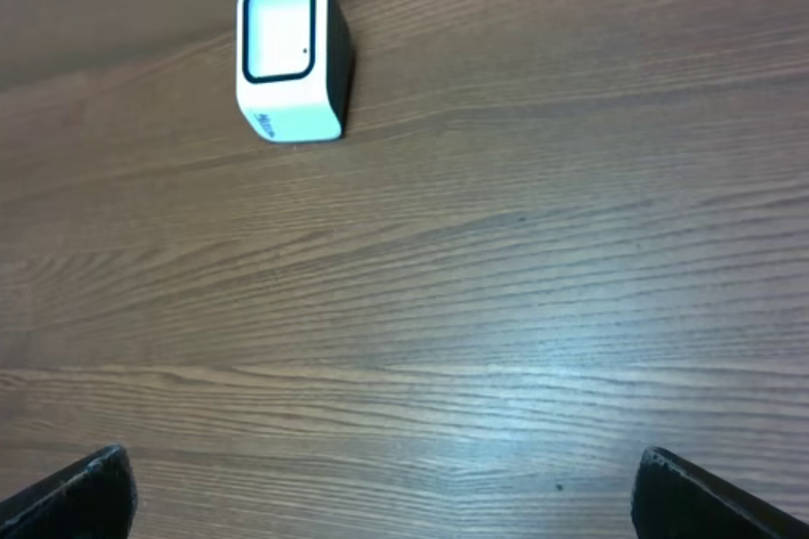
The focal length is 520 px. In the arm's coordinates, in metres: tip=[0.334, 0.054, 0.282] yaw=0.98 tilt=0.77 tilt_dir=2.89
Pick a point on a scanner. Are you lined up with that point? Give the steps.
Scanner: pixel (289, 64)
Spot straight below the gripper: (511, 445)
Offset right in the image ≈ -0.158 m
Offset up in the image ≈ 0.308 m
Image right, in the arm's axes = (cos(yaw), sin(yaw)) = (cos(0.98), sin(0.98)) = (0.557, 0.830)
Image up, in the arm's axes = (-sin(yaw), cos(yaw)) = (-0.830, 0.557)
Move = offset right · image right + offset up · image up = -0.158 · (0.557, 0.830) + 0.308 · (-0.830, 0.557) = (-0.344, 0.040) m
Goal = tip + move = (0.334, 0.054) + (-0.344, 0.040) = (-0.010, 0.094) m
Distance to move = √((-0.344)² + 0.040²) = 0.346 m
Lined up (within 0.02 m)? 0.346 ≥ 0.02, so no
